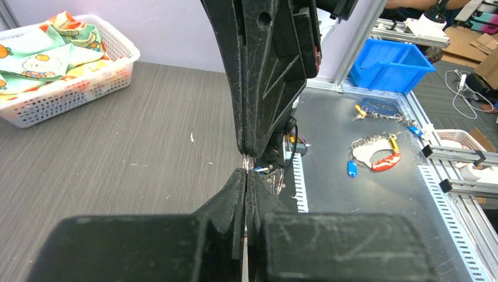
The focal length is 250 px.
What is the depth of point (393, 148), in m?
0.71
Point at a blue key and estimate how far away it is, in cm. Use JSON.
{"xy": [352, 164], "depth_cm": 65.5}
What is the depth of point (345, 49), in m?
0.80
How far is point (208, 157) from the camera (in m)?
0.61
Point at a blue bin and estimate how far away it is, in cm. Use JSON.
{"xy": [391, 66], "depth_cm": 80.9}
